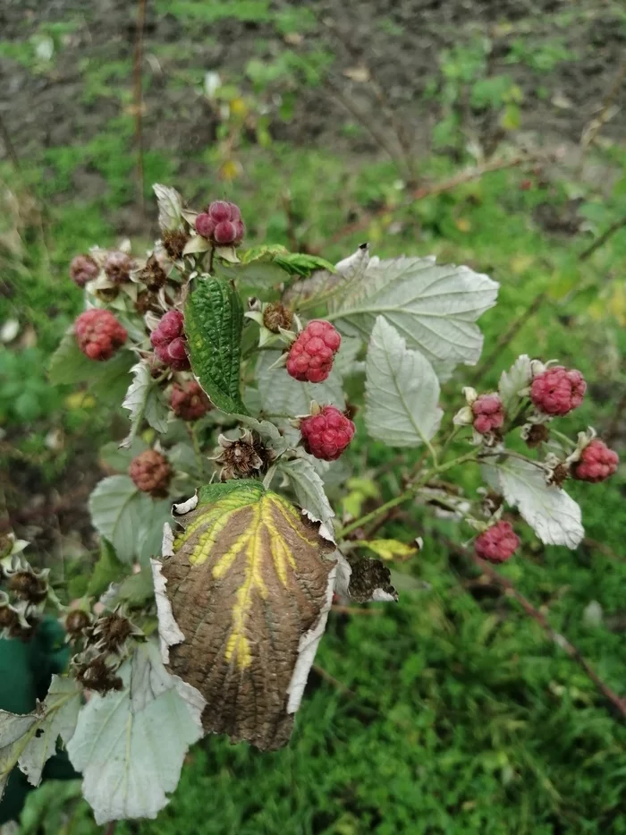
Give me the depth of the diseased leaf at [247, 609]. Round it. Don't use digits.
Twenty-seven centimetres
Now find how far the withered bud at [243, 456] is from the green leaf at [215, 340]. Round it. Don't use digits.
Four centimetres
Please tell me the depth of the green leaf at [215, 340] as seen from the camera. Round it. Don't use digits.
Twenty-nine centimetres
Say which is more distant from the camera: the spot at [543, 504] or the spot at [219, 650].
The spot at [543, 504]
Quick sanity check: the pink raspberry at [314, 352] more than 15 centimetres out from the camera? (yes/no)
Yes
What's the spatial distance between the pink raspberry at [314, 352] and the diseased leaf at [247, 609]? Round it. Don't use digits.
Seven centimetres
